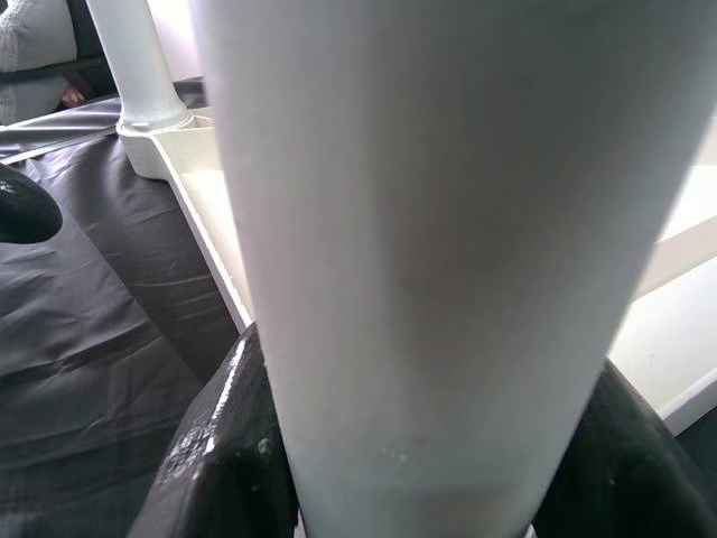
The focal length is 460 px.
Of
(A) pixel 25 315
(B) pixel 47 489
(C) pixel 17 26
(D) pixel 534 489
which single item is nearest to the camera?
(D) pixel 534 489

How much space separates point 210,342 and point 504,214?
172mm

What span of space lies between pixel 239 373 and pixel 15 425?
5.82 inches

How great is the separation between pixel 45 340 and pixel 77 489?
8.0 centimetres

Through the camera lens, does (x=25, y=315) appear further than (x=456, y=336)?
Yes

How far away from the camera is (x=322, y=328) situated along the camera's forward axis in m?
0.05

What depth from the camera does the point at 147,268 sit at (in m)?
0.24

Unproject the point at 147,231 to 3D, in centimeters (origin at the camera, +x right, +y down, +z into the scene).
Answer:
(-12.5, -2.0, 26.7)

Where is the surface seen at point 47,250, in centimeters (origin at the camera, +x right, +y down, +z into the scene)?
(-17.4, -0.9, 25.1)

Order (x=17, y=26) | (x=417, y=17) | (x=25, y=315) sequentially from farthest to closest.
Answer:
(x=17, y=26) → (x=25, y=315) → (x=417, y=17)

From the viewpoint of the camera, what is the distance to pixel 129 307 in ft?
0.69

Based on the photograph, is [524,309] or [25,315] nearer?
[524,309]

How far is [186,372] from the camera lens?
0.18m

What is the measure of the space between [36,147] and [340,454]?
16.94 inches

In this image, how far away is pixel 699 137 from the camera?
4.5 centimetres

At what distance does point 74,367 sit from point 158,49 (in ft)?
0.76

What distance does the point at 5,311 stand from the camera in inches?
8.25

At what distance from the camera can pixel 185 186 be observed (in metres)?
0.30

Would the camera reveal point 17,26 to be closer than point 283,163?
No

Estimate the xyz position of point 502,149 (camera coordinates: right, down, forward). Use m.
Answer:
(0.013, -0.010, 0.040)

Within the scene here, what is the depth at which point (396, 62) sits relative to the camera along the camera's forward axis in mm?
38

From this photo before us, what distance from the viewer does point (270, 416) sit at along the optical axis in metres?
0.06
